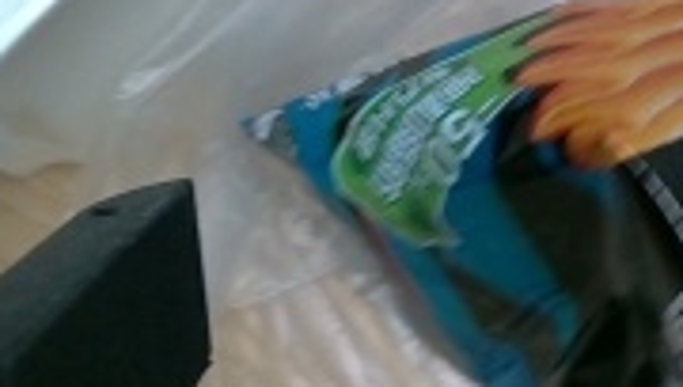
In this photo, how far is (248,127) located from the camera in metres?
0.22

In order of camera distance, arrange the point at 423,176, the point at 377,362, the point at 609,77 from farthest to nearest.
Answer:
the point at 377,362, the point at 423,176, the point at 609,77

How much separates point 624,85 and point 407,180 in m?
0.05

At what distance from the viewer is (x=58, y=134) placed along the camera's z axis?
22.2 cm

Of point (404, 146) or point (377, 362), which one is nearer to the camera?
point (404, 146)

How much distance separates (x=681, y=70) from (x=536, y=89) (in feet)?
0.09

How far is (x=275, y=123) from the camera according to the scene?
212 mm

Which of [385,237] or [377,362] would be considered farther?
[377,362]

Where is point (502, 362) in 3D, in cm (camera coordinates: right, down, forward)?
(4.0, 4.2, 20.2)

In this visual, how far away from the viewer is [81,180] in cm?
25.3

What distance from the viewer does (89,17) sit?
7.74 inches

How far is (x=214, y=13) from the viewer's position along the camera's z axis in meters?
0.20

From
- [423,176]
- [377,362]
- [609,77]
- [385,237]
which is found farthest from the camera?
[377,362]

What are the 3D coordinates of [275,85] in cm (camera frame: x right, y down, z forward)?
(-1.6, -2.8, 22.0)

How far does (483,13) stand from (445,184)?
86 millimetres

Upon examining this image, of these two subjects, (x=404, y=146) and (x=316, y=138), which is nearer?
(x=404, y=146)

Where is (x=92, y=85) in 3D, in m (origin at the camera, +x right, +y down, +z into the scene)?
(-0.060, -0.027, 0.219)

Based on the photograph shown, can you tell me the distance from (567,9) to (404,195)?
5.7cm

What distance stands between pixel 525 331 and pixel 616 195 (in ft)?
0.20

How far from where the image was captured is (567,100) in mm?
147

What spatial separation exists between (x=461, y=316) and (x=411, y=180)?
0.140 ft

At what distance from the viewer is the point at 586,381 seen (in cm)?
17.1

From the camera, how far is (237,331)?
229mm
